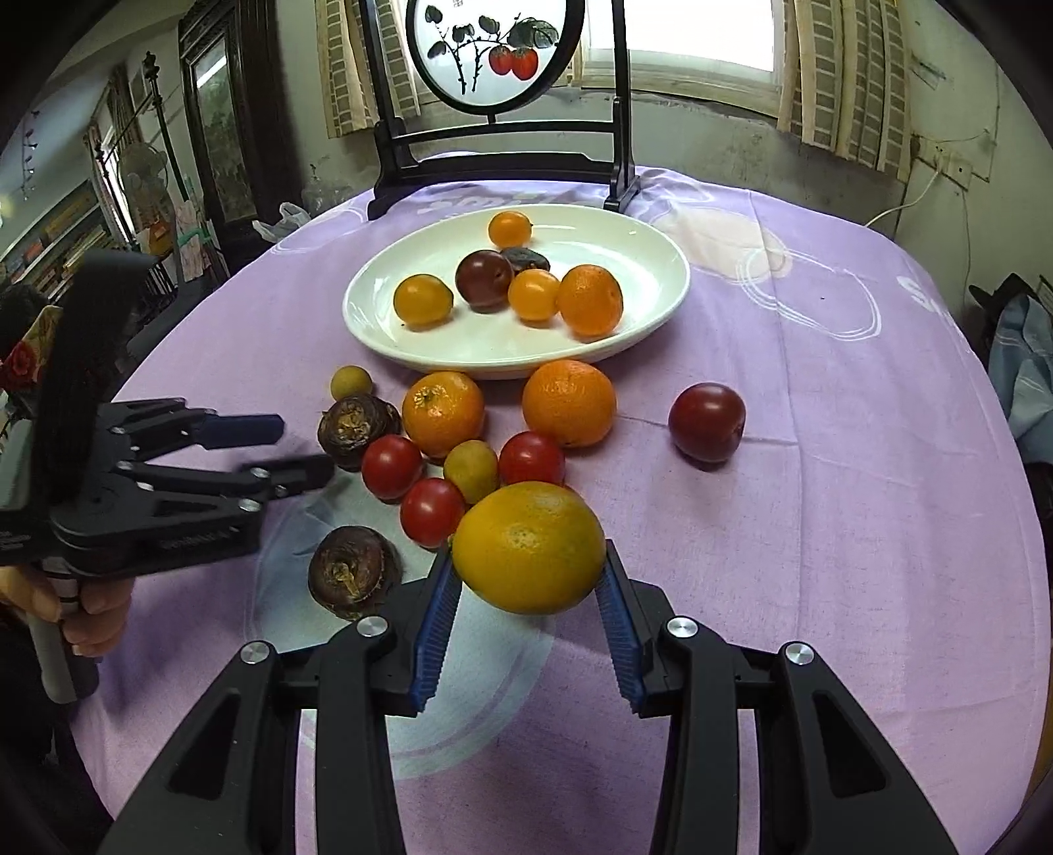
To crop away whatever lies beyond the plum near (705,421), on the side opposite the yellow-orange fruit near (529,545), which edge of the image would you trim, left or right?
right
If the box drawn around the yellow-orange fruit near (529,545) is expanded until it covers the plum near (705,421) too, which vertical edge of the box stays where it was, the left or right one?
left
